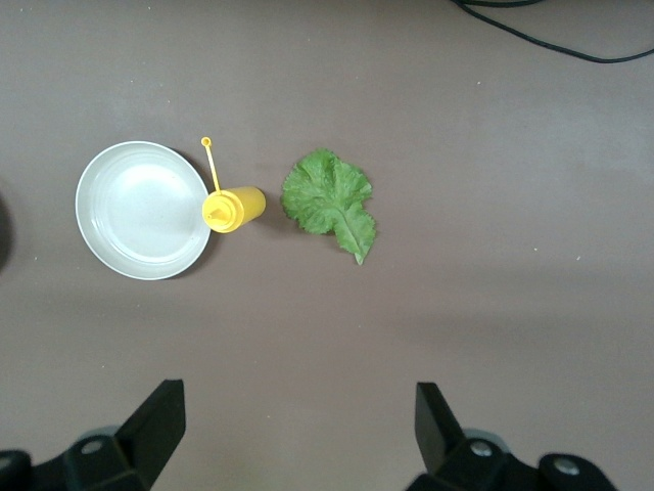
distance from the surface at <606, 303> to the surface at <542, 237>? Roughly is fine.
Approximately 0.14 meters.
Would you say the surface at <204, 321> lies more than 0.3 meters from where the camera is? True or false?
True.
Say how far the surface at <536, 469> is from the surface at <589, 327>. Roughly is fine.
Approximately 0.60 meters.
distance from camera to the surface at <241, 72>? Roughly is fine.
Approximately 0.55 meters.
